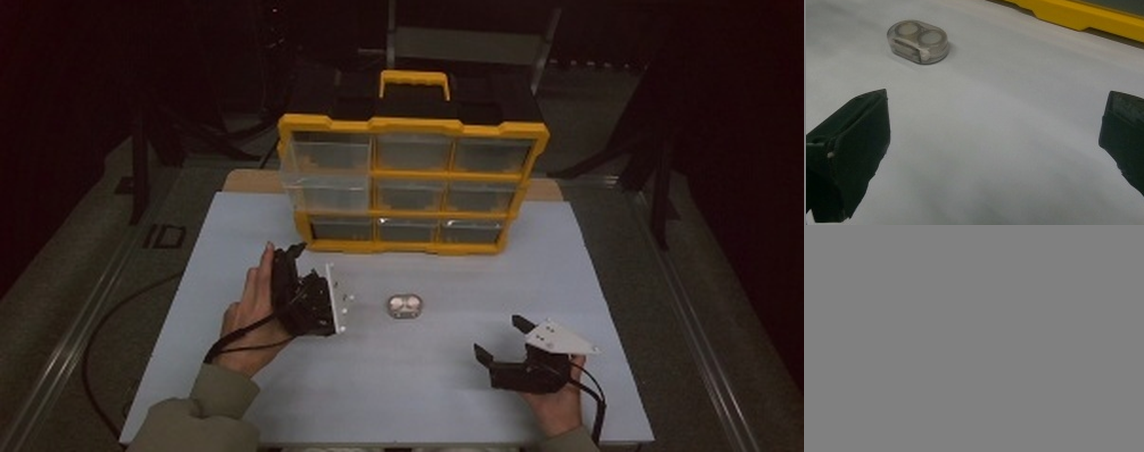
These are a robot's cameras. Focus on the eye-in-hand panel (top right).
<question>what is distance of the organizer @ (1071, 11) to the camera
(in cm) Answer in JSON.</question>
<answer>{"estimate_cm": 25.8}</answer>
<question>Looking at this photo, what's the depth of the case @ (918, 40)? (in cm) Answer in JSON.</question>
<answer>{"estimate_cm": 23.4}</answer>
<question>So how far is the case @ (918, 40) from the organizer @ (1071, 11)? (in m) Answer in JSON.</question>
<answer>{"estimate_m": 0.161}</answer>
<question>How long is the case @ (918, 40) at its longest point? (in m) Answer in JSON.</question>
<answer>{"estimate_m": 0.064}</answer>
